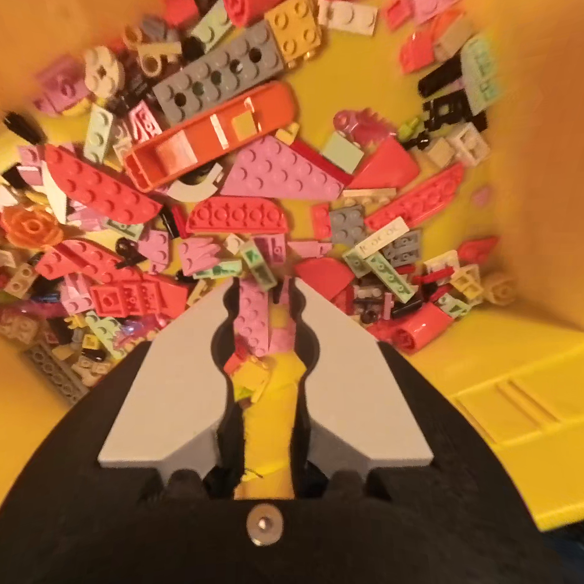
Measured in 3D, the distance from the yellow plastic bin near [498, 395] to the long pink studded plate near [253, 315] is 11.8cm.
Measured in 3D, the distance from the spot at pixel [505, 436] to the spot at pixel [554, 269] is 7.9cm.
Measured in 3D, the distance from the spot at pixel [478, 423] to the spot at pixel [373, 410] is 8.7cm.
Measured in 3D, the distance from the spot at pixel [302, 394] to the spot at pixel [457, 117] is 13.4cm.
